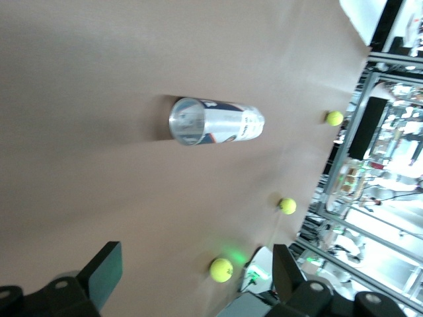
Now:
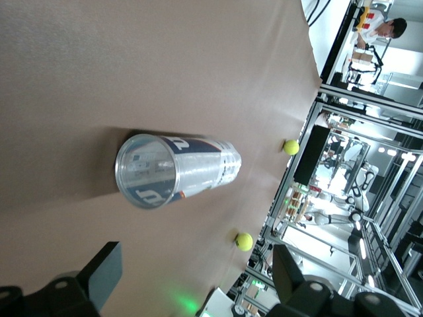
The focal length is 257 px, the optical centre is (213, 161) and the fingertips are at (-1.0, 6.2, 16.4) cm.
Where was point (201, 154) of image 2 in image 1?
[225, 111]
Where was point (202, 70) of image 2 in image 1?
[227, 52]
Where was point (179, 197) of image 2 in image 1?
[210, 141]
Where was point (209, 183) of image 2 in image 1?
[233, 133]
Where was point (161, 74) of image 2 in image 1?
[196, 59]
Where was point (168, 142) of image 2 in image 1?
[201, 102]
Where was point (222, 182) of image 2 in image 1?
[245, 135]
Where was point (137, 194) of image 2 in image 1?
[184, 139]
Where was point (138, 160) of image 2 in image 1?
[184, 118]
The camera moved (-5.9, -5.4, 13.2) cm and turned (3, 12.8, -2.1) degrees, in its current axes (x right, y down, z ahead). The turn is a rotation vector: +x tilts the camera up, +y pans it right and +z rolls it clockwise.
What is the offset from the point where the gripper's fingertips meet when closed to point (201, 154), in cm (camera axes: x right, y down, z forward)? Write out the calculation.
In image 1: (225, 111)
Lens distortion: small
With the camera's turn undone = (225, 111) rotated by (-3, -12.8, 2.1) degrees = (169, 124)
Disparity in x = 169 - 201 = -32 px
Pixels from centre = 169 - 213 = -44 px
Depth = (focal length * move right - pixels from centre * move ahead) / disparity = (257 * (-5.9) - (-44) * 13.2) / (-32) = (-1516.3 - (-580.8)) / (-32) = -935.5 / (-32) = 29.2 cm
Right of the camera = (x - centre x) * depth / focal length = (201 - 213) * 29.2 / 257 = -1.4 cm
Down from the camera = (y - centre y) * depth / focal length = (154 - 161) * 29.2 / 257 = -0.8 cm
Offset = (right, down, depth) - fingertips = (-1.4, -0.8, 29.2) - (-1.0, 6.2, 16.4) = (-0.4, -7.0, 12.8) cm
Between the fingers? no
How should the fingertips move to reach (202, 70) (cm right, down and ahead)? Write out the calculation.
In image 1: (227, 52)
Lens distortion: small
With the camera's turn undone = (227, 52) rotated by (-3, -12.8, 2.1) degrees = (173, 66)
Disparity in x = 173 - 202 = -29 px
Pixels from centre = 173 - 213 = -40 px
Depth = (focal length * move right - pixels from centre * move ahead) / disparity = (257 * (-5.9) - (-40) * 13.2) / (-29) = (-1516.3 - (-528)) / (-29) = -988.3 / (-29) = 34.1 cm
Right of the camera = (x - centre x) * depth / focal length = (202 - 213) * 34.1 / 257 = -1.5 cm
Down from the camera = (y - centre y) * depth / focal length = (70 - 161) * 34.1 / 257 = -12.1 cm
Offset = (right, down, depth) - fingertips = (-1.5, -12.1, 34.1) - (-1.0, 6.2, 16.4) = (-0.5, -18.3, 17.7) cm
Between the fingers? no
